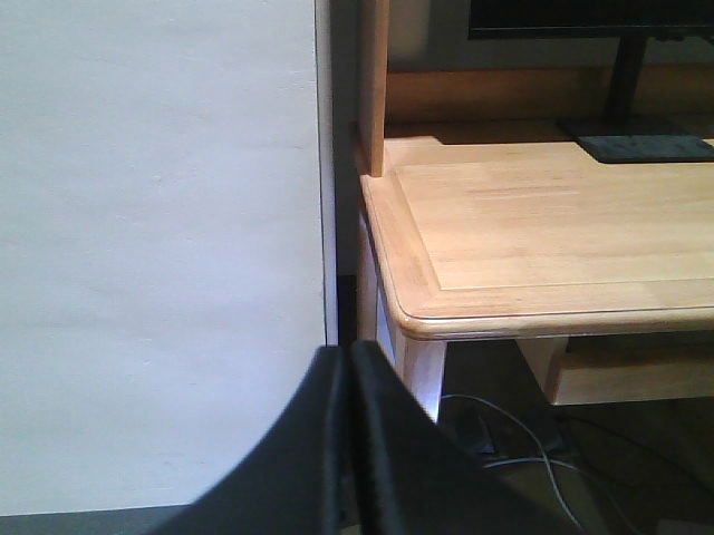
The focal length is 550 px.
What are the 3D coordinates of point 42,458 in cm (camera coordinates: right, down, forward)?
(-49.3, 34.8, 90.6)

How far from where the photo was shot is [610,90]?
84.2 centimetres

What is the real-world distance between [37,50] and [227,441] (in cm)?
63.8

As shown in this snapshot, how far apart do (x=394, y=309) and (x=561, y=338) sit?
0.526 ft

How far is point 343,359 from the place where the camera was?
0.108 metres

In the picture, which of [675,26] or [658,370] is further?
[675,26]

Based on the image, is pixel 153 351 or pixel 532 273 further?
pixel 153 351

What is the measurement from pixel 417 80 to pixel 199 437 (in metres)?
0.670

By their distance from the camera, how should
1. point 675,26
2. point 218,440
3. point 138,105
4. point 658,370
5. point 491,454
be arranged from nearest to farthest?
point 658,370
point 138,105
point 675,26
point 218,440
point 491,454

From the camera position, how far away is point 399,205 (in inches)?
25.04

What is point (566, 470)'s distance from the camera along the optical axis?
1.203 meters

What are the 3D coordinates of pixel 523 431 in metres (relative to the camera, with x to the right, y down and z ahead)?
(0.414, 0.436, 1.299)

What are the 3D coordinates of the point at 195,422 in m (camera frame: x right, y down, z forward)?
(-0.240, 0.285, 0.889)

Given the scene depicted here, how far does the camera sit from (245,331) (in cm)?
80.7

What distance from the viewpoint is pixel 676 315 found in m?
0.463

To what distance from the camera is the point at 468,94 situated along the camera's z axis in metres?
0.875

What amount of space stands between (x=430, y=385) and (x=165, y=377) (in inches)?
19.06

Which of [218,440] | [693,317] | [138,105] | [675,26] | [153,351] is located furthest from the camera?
[218,440]

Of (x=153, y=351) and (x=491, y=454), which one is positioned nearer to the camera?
(x=153, y=351)

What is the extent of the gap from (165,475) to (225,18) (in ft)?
2.451

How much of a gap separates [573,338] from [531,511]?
493 millimetres

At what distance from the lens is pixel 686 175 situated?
0.697 meters

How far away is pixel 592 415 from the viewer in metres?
1.340
